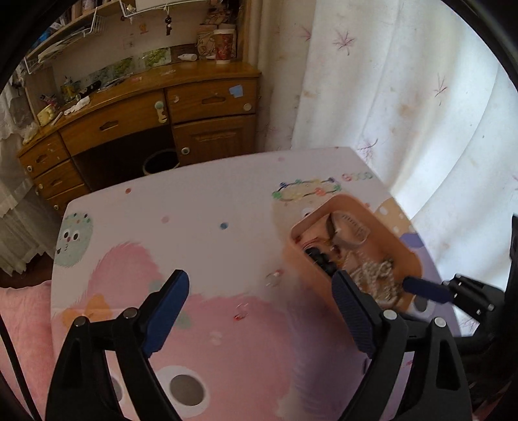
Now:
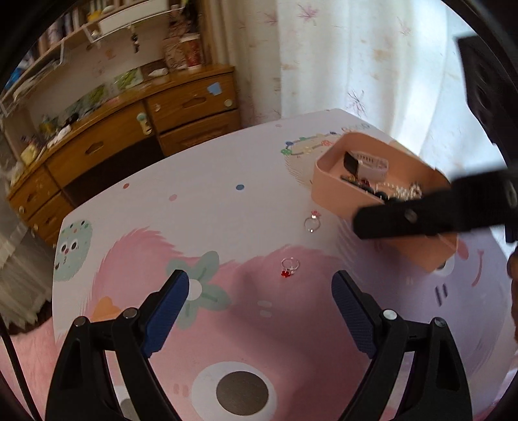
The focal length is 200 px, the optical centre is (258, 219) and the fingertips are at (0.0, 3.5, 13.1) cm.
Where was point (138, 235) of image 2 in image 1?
[131, 248]
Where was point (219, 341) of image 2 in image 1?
[179, 351]
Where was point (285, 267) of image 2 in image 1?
[239, 312]
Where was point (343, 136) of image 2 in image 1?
[332, 196]
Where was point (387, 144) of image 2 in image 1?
[372, 214]
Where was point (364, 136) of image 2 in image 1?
[353, 201]
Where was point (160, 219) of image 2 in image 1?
[151, 237]
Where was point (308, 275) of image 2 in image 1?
[255, 323]
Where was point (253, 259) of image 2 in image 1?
[216, 297]
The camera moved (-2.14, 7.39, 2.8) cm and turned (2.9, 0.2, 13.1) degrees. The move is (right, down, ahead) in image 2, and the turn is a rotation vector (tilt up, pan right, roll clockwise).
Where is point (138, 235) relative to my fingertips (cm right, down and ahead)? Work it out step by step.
In image 1: (131, 248)
Lens distortion: too large to triangulate
Depth ≈ 21.0 cm
Right of the camera ≈ -14.4 cm
Down from the camera ≈ 1.9 cm
From the fingertips = (right, down, depth) - fingertips = (-14.4, 1.9, 21.0) - (0.0, 3.5, 13.1) = (-14.4, -1.6, 7.9) cm
Between the fingers? no
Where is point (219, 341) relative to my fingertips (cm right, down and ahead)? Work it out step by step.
In image 1: (179, 351)
Lens distortion: too large to triangulate
Depth ≈ 13.9 cm
Right of the camera ≈ -3.2 cm
Down from the camera ≈ 9.9 cm
From the fingertips = (right, down, depth) - fingertips = (-3.2, 9.9, 13.9) - (0.0, 3.5, 13.1) = (-3.2, 6.4, 0.8) cm
Between the fingers? no
